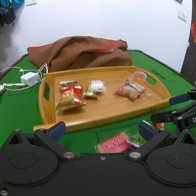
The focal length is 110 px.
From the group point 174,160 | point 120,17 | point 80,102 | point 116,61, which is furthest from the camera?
point 120,17

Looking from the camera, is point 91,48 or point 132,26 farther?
point 132,26

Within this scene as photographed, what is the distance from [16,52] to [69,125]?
2.929ft

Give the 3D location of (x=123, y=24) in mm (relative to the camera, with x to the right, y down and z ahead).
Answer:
(208, -611, 768)

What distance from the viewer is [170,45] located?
964 millimetres

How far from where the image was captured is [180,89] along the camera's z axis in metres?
0.394

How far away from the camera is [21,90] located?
0.331 m

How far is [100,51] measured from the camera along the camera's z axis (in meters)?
0.401

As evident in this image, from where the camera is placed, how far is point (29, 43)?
687 mm

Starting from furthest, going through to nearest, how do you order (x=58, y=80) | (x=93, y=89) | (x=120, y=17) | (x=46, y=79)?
(x=120, y=17), (x=58, y=80), (x=46, y=79), (x=93, y=89)

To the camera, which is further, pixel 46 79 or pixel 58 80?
pixel 58 80

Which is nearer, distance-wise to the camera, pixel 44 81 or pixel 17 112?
pixel 17 112

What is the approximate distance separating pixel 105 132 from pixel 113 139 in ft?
0.091

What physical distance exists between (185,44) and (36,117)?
5.347 feet

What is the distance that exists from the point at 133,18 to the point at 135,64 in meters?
0.521

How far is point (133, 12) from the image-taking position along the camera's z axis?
0.715m

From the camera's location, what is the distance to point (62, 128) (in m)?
0.129

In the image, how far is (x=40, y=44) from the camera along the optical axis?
720 mm

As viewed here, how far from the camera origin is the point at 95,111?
10.15 inches

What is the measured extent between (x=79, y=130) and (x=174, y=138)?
181 millimetres

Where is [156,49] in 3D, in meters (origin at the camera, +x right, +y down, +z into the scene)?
(0.598, -0.502, 0.963)

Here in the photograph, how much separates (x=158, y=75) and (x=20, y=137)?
22.22 inches

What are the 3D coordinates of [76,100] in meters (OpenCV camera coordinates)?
(-0.045, 0.006, 0.233)
